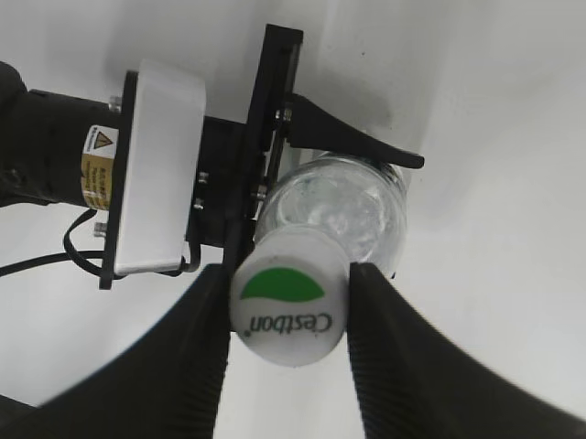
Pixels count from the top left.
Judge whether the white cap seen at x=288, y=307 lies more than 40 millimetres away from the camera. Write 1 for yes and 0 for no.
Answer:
1
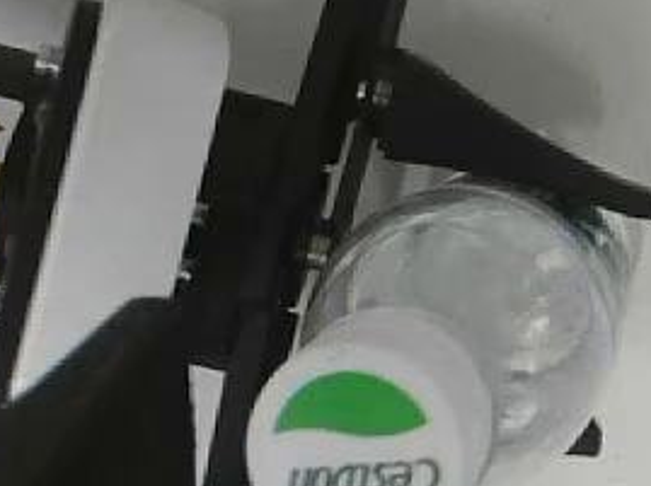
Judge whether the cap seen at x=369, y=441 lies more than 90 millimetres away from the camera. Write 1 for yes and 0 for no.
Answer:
1
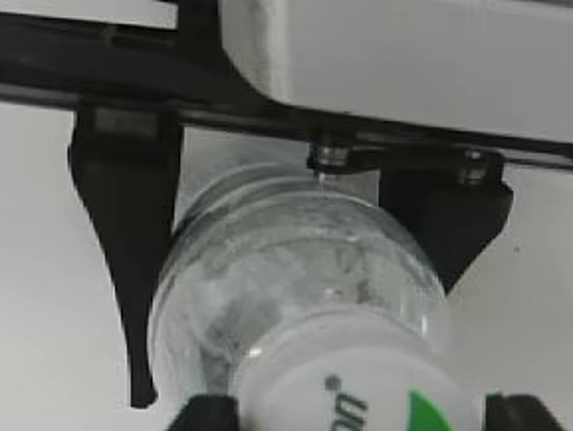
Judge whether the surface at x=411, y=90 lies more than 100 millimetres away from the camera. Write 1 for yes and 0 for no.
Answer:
1
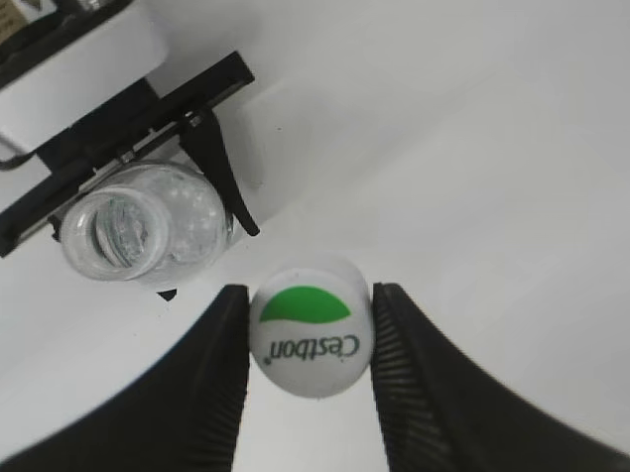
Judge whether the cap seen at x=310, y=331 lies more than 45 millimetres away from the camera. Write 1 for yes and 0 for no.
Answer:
1
